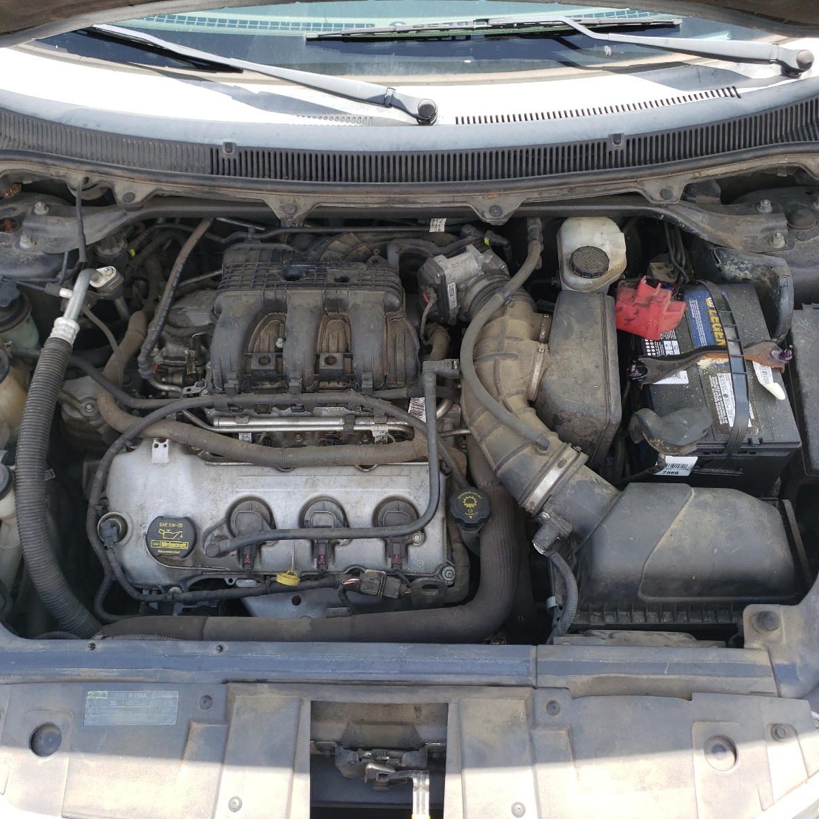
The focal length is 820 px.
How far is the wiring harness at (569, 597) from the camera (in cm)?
107.0
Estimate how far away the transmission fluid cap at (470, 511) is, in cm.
117.7
